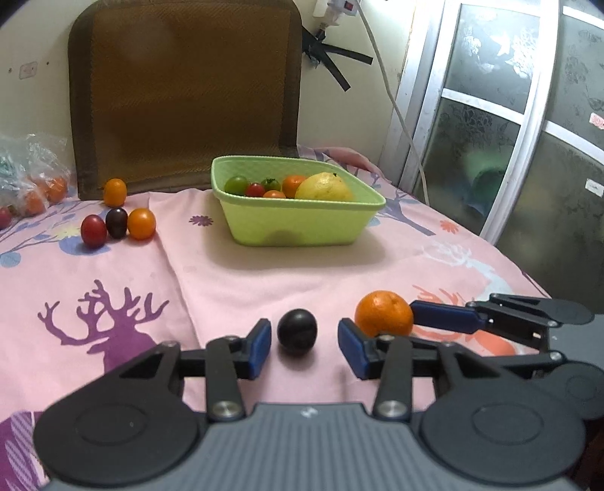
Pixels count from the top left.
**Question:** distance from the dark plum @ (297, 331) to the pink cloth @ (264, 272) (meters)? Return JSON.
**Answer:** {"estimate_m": 0.086}

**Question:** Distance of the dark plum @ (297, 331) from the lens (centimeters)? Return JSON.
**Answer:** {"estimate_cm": 14.8}

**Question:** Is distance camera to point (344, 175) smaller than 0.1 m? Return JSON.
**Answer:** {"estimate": false}

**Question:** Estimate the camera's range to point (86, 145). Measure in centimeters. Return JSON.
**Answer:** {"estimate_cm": 29.4}

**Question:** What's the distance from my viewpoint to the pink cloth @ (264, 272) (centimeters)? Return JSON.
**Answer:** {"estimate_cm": 22.4}

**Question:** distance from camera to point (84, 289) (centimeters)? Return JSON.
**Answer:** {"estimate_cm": 16.2}

